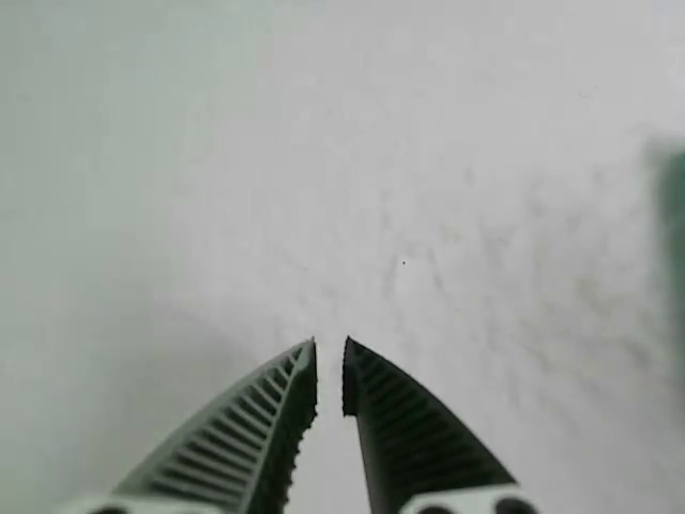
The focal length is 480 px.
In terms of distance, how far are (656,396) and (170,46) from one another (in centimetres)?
31.6

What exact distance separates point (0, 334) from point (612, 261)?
0.30 metres

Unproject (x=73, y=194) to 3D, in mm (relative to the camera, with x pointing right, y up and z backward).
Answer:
(-154, 34, -278)

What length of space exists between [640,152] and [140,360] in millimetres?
249

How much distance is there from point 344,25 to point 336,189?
0.11 meters

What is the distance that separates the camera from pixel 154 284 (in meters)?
0.24

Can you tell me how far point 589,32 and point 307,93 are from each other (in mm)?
148

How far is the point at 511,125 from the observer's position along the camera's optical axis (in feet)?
0.77

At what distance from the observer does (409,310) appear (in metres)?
0.21

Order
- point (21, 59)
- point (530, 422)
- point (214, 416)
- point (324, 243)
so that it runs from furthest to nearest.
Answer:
point (21, 59) > point (324, 243) > point (530, 422) > point (214, 416)

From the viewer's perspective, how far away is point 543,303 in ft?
0.66

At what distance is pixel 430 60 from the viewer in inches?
10.24

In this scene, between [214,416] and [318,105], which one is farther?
[318,105]

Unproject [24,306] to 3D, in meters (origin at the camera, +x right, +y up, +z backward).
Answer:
(-0.169, -0.028, -0.257)

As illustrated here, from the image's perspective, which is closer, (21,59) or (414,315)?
(414,315)

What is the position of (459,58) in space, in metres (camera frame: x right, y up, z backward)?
(0.062, 0.103, -0.256)

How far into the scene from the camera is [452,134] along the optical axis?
0.24 meters

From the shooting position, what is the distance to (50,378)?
23.7cm

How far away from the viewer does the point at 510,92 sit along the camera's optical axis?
242 mm

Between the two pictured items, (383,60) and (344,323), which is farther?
(383,60)

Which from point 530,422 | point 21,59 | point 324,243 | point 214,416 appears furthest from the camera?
point 21,59

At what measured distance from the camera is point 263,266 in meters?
0.23
